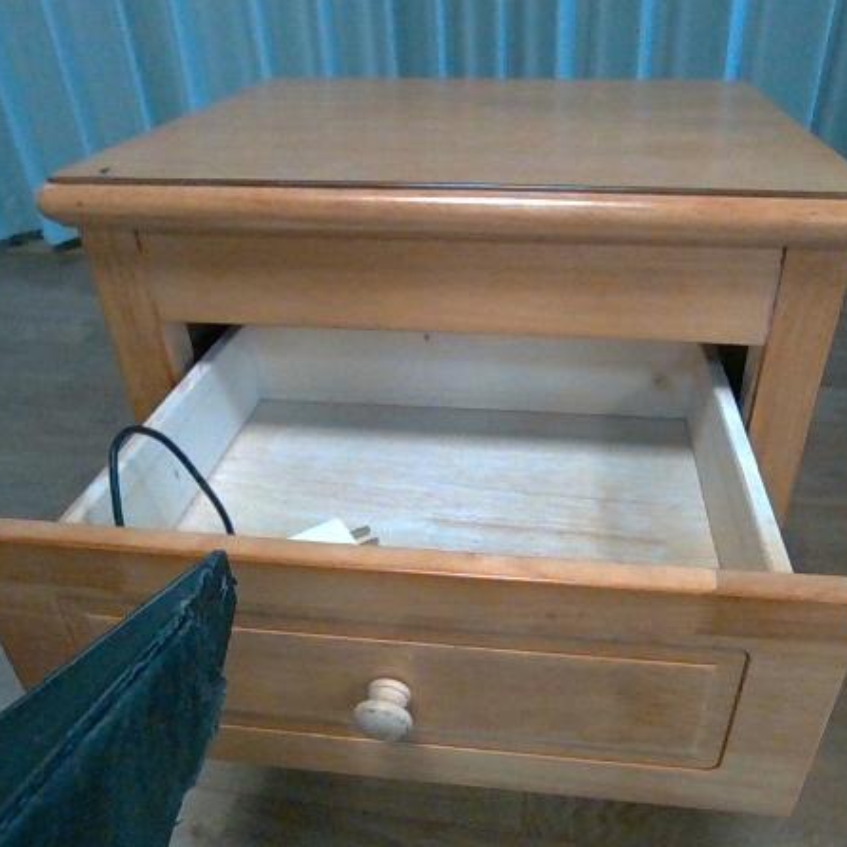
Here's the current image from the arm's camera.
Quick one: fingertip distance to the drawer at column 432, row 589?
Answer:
I'd put it at 20.0 cm.
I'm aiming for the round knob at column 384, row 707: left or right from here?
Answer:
Left, as far as I can tell.
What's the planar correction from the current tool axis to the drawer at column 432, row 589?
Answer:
You'd move 2.3 cm to the left and 14.0 cm down.
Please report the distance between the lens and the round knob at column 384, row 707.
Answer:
The depth is 30.9 cm.
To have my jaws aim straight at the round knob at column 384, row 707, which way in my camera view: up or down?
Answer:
Needs to go down.
